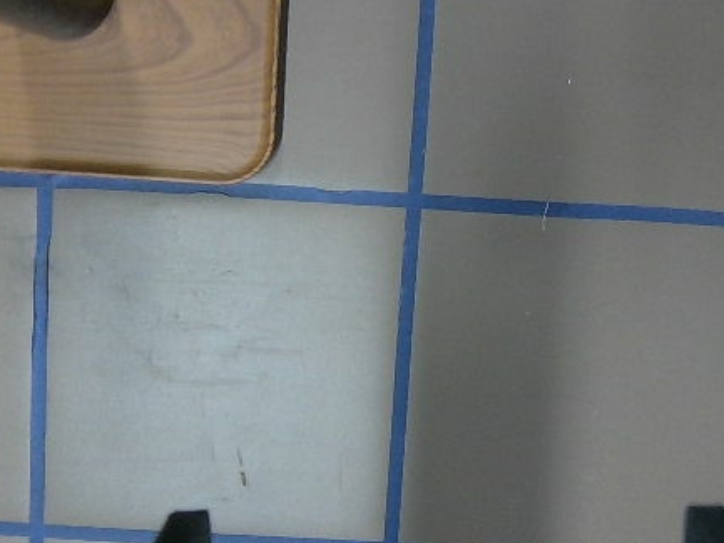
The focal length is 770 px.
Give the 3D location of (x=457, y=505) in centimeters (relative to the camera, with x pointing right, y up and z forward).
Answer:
(6.5, -16.0, 53.2)

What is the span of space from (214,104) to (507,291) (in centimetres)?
22.8

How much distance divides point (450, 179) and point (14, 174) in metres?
0.284

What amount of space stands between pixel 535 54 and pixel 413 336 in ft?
0.662

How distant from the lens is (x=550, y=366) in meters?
0.519

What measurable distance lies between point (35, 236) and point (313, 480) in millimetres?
245

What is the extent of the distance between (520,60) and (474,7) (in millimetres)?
46

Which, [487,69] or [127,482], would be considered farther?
[127,482]

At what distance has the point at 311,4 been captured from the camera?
491mm

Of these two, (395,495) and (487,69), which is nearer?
(487,69)

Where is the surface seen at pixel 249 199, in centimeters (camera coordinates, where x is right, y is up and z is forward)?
(-7.3, 4.7, 50.8)

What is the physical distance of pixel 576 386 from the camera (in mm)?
521

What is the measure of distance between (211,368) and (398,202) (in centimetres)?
16.7

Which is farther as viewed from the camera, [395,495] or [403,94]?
[395,495]

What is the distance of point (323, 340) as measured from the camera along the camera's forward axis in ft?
1.703

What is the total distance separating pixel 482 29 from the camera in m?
0.492

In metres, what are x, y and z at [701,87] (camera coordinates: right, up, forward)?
(0.222, 0.120, 0.494)

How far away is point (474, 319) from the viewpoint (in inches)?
20.31

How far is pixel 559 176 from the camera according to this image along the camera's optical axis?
50.3 cm

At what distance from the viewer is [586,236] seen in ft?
1.666

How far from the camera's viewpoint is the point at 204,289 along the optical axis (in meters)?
0.516
